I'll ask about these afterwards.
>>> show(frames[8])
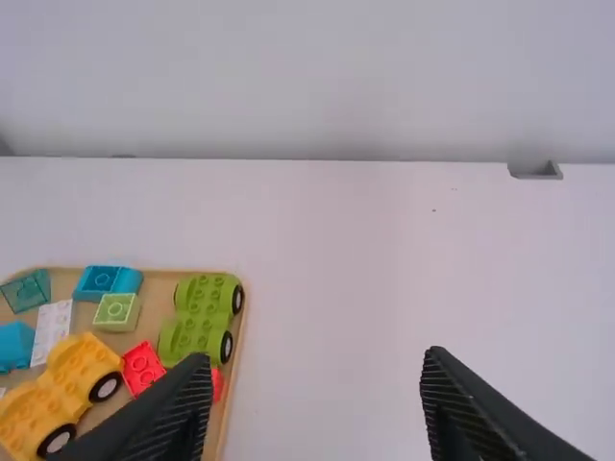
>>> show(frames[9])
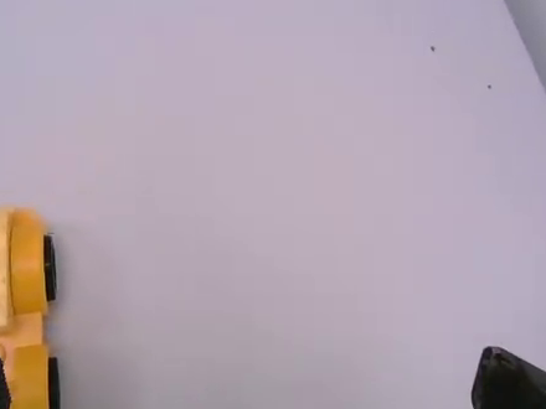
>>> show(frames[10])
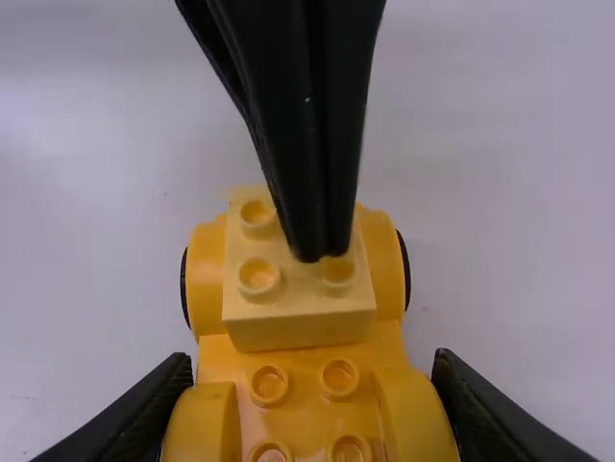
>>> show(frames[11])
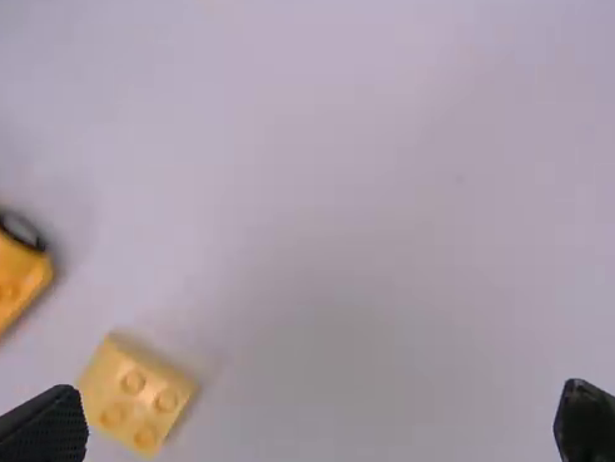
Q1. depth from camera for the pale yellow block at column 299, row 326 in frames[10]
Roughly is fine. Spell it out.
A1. eight centimetres

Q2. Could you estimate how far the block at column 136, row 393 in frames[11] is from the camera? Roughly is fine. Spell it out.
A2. twenty centimetres

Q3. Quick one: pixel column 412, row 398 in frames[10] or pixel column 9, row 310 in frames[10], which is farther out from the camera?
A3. pixel column 9, row 310 in frames[10]

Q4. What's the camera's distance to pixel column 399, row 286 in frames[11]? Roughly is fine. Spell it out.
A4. twenty-four centimetres

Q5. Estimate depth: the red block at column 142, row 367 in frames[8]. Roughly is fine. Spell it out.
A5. thirty-three centimetres

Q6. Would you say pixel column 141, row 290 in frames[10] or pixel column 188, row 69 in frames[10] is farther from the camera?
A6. pixel column 188, row 69 in frames[10]

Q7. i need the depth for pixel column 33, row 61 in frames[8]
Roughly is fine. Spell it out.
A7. forty-six centimetres

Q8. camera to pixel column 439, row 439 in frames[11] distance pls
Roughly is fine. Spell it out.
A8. twenty-three centimetres

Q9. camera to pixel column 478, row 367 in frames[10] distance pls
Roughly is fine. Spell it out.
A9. eleven centimetres

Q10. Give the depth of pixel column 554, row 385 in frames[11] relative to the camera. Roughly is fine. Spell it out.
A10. twenty-four centimetres

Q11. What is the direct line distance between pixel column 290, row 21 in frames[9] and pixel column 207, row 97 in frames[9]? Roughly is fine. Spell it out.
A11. eight centimetres

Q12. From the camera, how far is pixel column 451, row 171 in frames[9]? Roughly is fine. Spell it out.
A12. thirty-one centimetres

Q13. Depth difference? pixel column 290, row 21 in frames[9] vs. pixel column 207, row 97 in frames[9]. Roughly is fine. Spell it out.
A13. four centimetres

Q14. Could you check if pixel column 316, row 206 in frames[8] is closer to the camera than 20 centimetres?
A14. no

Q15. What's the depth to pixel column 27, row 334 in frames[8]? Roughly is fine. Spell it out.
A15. thirty-five centimetres

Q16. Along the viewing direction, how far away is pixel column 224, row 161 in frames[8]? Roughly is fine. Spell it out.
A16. fifty-two centimetres

